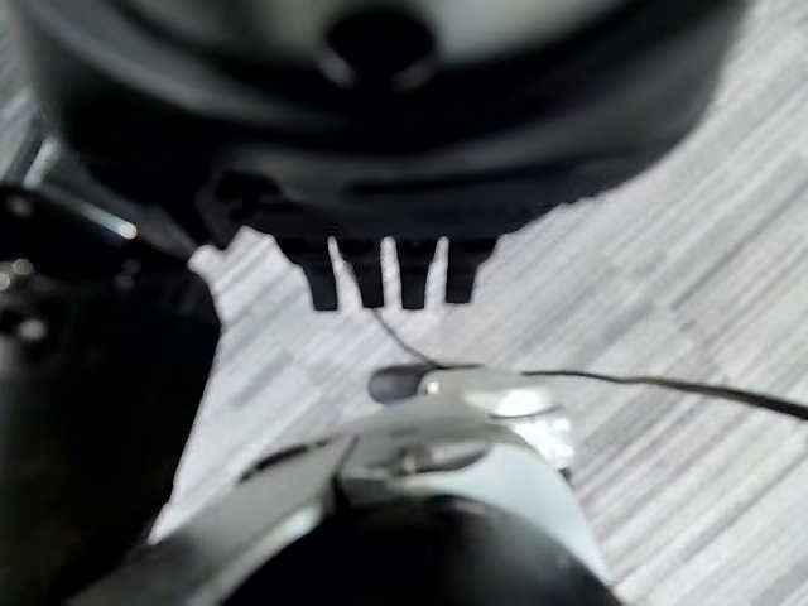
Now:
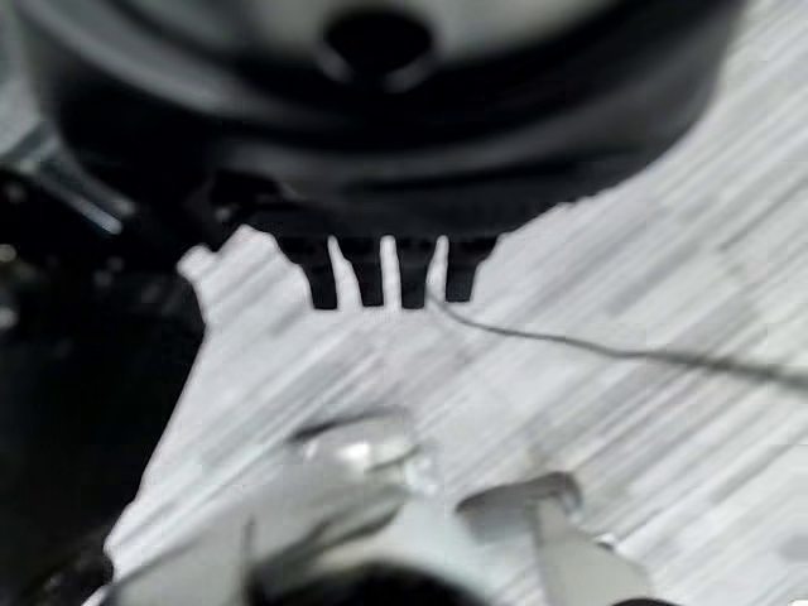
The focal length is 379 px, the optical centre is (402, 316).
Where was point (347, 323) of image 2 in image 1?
[308, 395]
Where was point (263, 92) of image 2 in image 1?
on the gripper
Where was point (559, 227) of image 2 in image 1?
[515, 289]
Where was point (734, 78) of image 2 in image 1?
hidden
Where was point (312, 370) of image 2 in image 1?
[274, 446]
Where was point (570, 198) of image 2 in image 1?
on the gripper
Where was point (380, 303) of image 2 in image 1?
on the gripper
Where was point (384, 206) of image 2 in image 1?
on the gripper
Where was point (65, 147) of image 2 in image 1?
on the gripper
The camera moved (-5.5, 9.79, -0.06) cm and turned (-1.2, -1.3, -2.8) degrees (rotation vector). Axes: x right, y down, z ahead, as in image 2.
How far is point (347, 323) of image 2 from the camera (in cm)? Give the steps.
Same point in image 1: (308, 395)
Lens distortion: small
Without the rotation = (308, 395) rotated by (1.2, 1.3, 2.8) degrees = (314, 382)
Shift in y = 382 - 323 = 59 px
Pixels from centre = 382 - 316 = 66 px
Depth = (focal length * move down - pixels from centre * move ahead) / shift = (379 * 9.79 - 66 * (-0.06)) / 59 = (3710.41 - (-3.96)) / 59 = 3714.37 / 59 = 63.0 cm
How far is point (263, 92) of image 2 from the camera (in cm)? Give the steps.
Same point in image 1: it moves with the camera, so can't triangulate
Depth: about 4.9 cm
